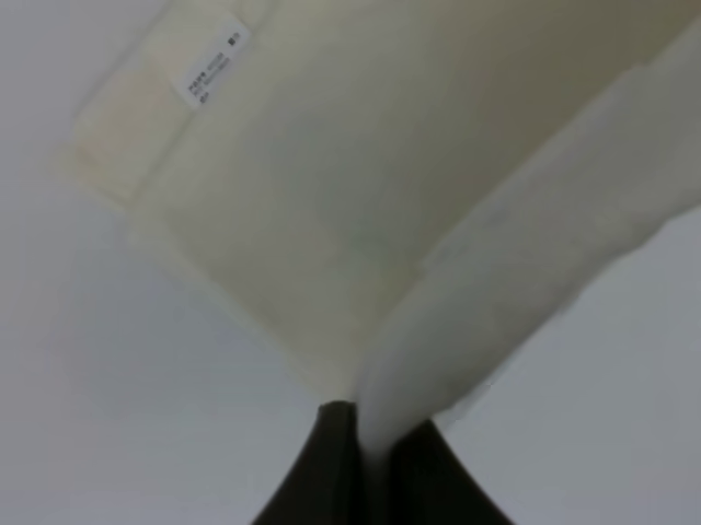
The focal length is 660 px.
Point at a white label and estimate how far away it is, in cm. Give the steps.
Location: (217, 59)
Edge pixels: (186, 101), (243, 24)
Size in the image = sqrt((243 - 186)^2 + (101 - 24)^2) = 96 px
Physical size: about 2.9 cm
Depth = focal length * physical size / size in the image = 660 * 2.9 / 96 = 19.9 cm
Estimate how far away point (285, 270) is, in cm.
22.1
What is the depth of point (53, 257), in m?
0.212
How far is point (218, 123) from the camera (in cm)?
21.2
